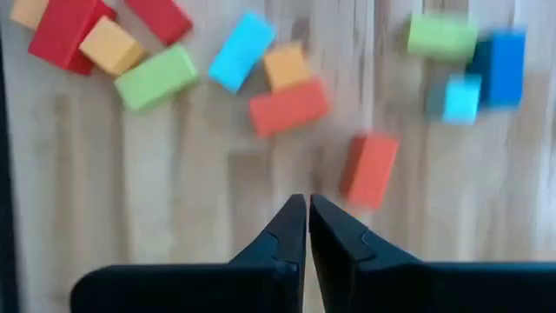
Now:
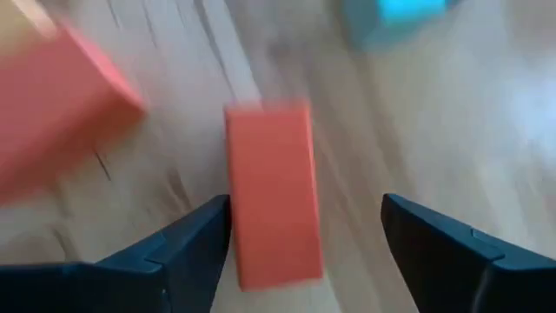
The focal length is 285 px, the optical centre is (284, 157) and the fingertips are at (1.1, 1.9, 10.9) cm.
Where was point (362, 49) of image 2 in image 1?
[429, 120]
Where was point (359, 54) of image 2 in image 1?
[426, 121]
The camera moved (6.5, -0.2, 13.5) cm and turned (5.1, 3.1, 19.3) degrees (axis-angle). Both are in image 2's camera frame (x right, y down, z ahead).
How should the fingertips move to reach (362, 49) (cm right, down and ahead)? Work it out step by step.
In image 1: (429, 120)
Lens distortion: small
With the camera's turn undone = (429, 120) rotated by (-5.1, -3.1, -19.3) degrees = (393, 104)
Disparity in y = 104 - 49 = 55 px
Pixels from centre = 104 - 157 = -53 px
Depth = (focal length * move down - pixels from centre * move ahead) / disparity = (285 * (-0.2) - (-53) * 13.5) / 55 = (-57 - (-715.5)) / 55 = 658.5 / 55 = 12.0 cm
Right of the camera = (x - centre x) * depth / focal length = (362 - 284) * 12.0 / 285 = 3.3 cm
Down from the camera = (y - centre y) * depth / focal length = (49 - 157) * 12.0 / 285 = -4.5 cm
From the fingertips = (right, down, depth) - fingertips = (3.3, -4.5, 12.0) - (1.1, 1.9, 10.9) = (2.2, -6.4, 1.1) cm
Would the fingertips close on that exact spot? no
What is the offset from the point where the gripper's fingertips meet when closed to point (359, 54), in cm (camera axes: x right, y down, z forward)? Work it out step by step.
In image 1: (426, 121)
Lens distortion: small
With the camera's turn undone = (426, 121) rotated by (-5.1, -3.1, -19.3) degrees = (391, 106)
Disparity in y = 106 - 54 = 52 px
Pixels from centre = 106 - 157 = -51 px
Depth = (focal length * move down - pixels from centre * move ahead) / disparity = (285 * (-0.2) - (-51) * 13.5) / 52 = (-57 - (-688.5)) / 52 = 631.5 / 52 = 12.1 cm
Right of the camera = (x - centre x) * depth / focal length = (359 - 284) * 12.1 / 285 = 3.2 cm
Down from the camera = (y - centre y) * depth / focal length = (54 - 157) * 12.1 / 285 = -4.4 cm
From the fingertips = (right, down, depth) - fingertips = (3.2, -4.4, 12.1) - (1.1, 1.9, 10.9) = (2.1, -6.3, 1.2) cm
Would the fingertips close on that exact spot? no
